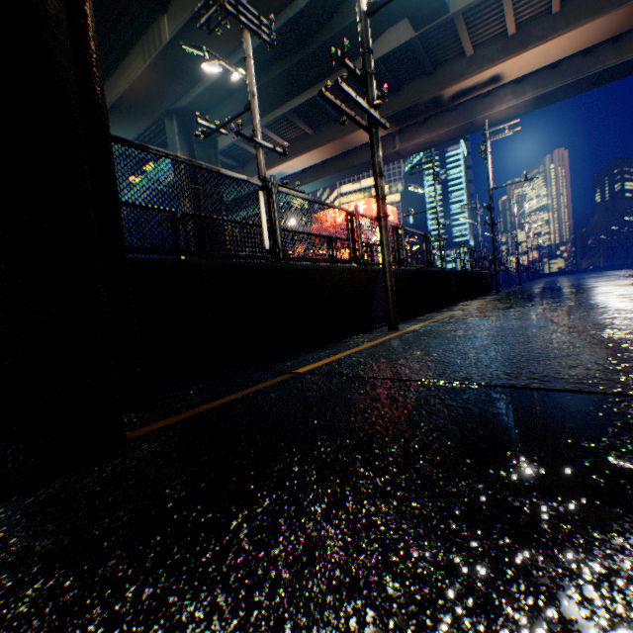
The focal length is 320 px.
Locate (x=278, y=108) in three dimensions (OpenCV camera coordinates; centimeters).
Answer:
(-246, -1344, 2044)

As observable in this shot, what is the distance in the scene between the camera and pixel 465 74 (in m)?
18.6

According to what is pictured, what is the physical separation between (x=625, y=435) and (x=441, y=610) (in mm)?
1313

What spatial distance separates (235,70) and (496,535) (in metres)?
10.5

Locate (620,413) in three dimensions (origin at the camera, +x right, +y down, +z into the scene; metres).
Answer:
(1.59, 0.51, 1.66)

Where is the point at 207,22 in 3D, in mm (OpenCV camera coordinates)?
(-3027, -8149, 8766)

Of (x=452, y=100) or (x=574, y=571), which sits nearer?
(x=574, y=571)

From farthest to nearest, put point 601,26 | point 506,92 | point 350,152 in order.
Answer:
point 350,152
point 506,92
point 601,26

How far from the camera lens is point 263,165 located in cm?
827

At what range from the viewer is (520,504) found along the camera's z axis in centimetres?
107

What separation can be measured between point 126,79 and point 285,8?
33.2 feet

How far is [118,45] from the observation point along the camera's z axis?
16.8 m

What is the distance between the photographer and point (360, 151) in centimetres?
2872

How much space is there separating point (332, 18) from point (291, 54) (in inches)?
101

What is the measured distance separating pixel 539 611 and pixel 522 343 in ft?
11.5

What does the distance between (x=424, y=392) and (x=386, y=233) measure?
174 inches

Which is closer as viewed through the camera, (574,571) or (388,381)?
(574,571)

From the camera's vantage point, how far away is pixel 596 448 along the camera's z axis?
53.6 inches

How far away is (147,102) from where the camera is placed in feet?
62.9

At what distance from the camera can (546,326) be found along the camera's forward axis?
4.68 m

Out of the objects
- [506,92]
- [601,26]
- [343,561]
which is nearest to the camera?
[343,561]

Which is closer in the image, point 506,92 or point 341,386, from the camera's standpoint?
point 341,386

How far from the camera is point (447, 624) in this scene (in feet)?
2.36
